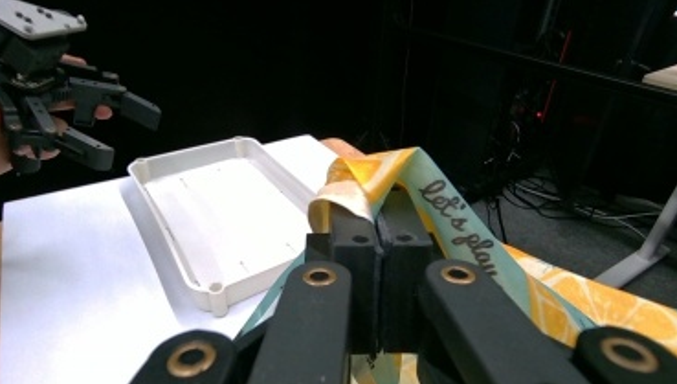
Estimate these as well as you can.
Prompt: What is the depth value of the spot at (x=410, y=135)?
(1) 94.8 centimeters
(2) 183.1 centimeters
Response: 2

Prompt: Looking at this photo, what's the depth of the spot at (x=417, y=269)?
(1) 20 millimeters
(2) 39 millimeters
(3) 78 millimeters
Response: 3

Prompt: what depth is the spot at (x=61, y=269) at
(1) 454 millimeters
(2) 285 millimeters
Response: 1

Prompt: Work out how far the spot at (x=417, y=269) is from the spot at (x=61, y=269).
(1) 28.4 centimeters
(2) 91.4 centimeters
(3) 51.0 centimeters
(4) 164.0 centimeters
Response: 3

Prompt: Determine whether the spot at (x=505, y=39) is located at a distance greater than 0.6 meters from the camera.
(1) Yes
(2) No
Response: 1

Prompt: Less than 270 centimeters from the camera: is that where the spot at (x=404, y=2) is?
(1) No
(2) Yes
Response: 2

